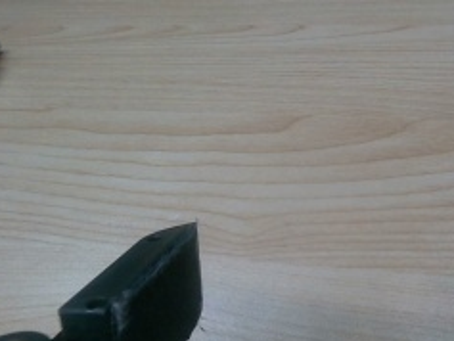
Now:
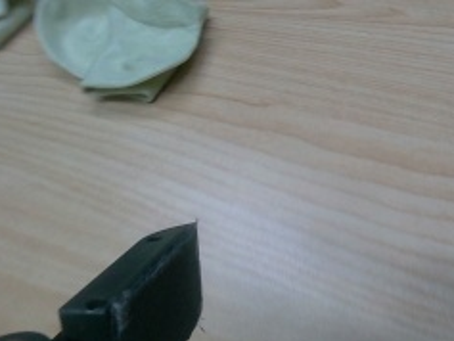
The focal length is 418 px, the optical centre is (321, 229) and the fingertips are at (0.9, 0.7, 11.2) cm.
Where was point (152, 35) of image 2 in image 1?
out of view
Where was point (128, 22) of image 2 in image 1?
out of view
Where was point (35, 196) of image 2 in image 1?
out of view
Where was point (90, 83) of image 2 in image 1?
out of view
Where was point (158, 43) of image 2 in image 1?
out of view
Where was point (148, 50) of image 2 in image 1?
out of view
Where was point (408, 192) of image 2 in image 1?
[172, 151]
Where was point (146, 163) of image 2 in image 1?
out of view
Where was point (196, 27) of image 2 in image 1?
out of view
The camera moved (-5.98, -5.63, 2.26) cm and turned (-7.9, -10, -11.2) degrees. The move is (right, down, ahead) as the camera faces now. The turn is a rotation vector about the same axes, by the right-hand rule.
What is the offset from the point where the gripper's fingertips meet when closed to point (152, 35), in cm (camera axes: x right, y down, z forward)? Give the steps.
In image 1: out of view, so can't triangulate
Depth by eye ≈ 23.1 cm
Right of the camera = (x - centre x) × depth / focal length = (152 - 321) × 23.1 / 418 = -9.3 cm
Down from the camera = (y - centre y) × depth / focal length = (35 - 229) × 23.1 / 418 = -10.7 cm
Offset = (right, down, depth) - fingertips = (-9.3, -10.7, 23.1) - (0.9, 0.7, 11.2) = (-10.2, -11.4, 11.9) cm
Would the fingertips close on that exact spot? no
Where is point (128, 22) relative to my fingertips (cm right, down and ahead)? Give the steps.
In image 1: out of view, so can't triangulate
Depth by eye ≈ 24.8 cm
Right of the camera = (x - centre x) × depth / focal length = (128 - 321) × 24.8 / 418 = -11.5 cm
Down from the camera = (y - centre y) × depth / focal length = (22 - 229) × 24.8 / 418 = -12.3 cm
Offset = (right, down, depth) - fingertips = (-11.5, -12.3, 24.8) - (0.9, 0.7, 11.2) = (-12.4, -13.0, 13.6) cm
Would the fingertips close on that exact spot? no
